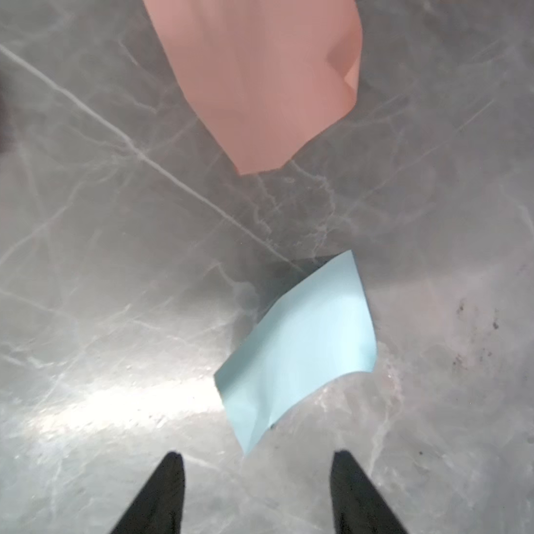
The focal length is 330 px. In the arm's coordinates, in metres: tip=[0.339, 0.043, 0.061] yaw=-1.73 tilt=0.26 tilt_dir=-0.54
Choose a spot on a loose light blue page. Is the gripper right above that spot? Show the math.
Loose light blue page: pixel (302, 348)
Where the gripper would land: (241, 397)
Offset right in the picture: about 0.027 m
Offset up in the picture: about 0.014 m
Picture right, in the arm's axes = (cos(yaw), sin(yaw)) = (cos(-1.73), sin(-1.73)) = (-0.159, -0.987)
Picture up, in the arm's axes = (-sin(yaw), cos(yaw)) = (0.987, -0.159)
Move = offset right * picture right + offset up * picture up = 0.027 * (-0.159, -0.987) + 0.014 * (0.987, -0.159) = (0.010, -0.029) m
Target = tip + move = (0.339, 0.043) + (0.010, -0.029) = (0.349, 0.014) m
Distance to move = sqrt(0.010^2 + (-0.029)^2) = 0.031 m
Lined up (within 0.02 m)? 0.031 >= 0.02, so no
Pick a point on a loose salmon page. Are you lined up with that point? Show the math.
Loose salmon page: pixel (262, 76)
Where the gripper would land: (241, 397)
Offset right in the picture: about 0.007 m
Offset up in the picture: about 0.112 m
Picture right, in the arm's axes = (cos(yaw), sin(yaw)) = (cos(-1.73), sin(-1.73)) = (-0.159, -0.987)
Picture up, in the arm's axes = (-sin(yaw), cos(yaw)) = (0.987, -0.159)
Move = offset right * picture right + offset up * picture up = 0.007 * (-0.159, -0.987) + 0.112 * (0.987, -0.159) = (0.109, -0.025) m
Target = tip + move = (0.339, 0.043) + (0.109, -0.025) = (0.448, 0.018) m
Distance to move = sqrt(0.109^2 + (-0.025)^2) = 0.112 m
Lined up (within 0.02 m)? 0.112 >= 0.02, so no
